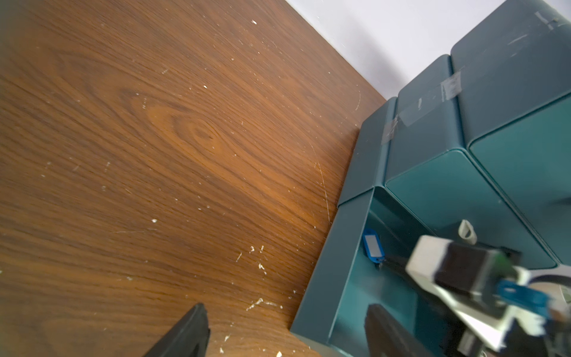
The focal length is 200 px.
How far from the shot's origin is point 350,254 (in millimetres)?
190

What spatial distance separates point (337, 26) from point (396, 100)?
24.2 centimetres

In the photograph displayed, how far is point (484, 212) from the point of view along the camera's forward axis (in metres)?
0.20

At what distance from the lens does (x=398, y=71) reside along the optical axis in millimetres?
479

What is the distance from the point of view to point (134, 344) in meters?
0.14

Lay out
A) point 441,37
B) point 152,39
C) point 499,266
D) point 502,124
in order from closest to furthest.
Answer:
point 499,266
point 502,124
point 152,39
point 441,37

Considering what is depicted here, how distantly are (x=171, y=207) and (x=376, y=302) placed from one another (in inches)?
10.39

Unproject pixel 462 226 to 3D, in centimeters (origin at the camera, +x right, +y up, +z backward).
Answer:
(18.7, -3.1, -21.0)

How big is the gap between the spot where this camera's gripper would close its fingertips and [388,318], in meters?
0.04

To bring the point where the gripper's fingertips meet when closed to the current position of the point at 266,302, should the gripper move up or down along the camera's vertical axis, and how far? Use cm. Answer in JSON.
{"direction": "down", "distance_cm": 4.7}

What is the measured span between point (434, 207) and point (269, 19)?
1.287 ft

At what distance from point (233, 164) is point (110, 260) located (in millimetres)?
130

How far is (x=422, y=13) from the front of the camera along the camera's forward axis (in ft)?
1.29

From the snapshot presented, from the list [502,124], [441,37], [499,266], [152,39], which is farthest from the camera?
[441,37]

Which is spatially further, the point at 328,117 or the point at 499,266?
the point at 328,117

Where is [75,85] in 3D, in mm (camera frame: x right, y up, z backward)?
(-183, 89, -173)

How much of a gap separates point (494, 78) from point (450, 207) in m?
0.12

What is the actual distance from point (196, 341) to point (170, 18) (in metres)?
0.33

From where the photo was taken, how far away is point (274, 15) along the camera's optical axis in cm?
37.4

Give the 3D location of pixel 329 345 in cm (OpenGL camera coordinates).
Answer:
(3.3, -10.7, -15.1)

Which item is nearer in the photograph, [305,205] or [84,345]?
[84,345]

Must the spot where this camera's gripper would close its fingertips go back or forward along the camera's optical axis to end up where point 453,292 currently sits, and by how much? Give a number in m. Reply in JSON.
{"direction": "forward", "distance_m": 0.020}

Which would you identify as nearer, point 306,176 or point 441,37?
point 306,176

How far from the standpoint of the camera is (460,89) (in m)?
0.21

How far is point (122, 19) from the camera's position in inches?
8.50

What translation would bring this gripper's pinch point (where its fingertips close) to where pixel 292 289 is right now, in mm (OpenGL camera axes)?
(7, -44, -117)

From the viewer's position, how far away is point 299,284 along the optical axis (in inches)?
8.60
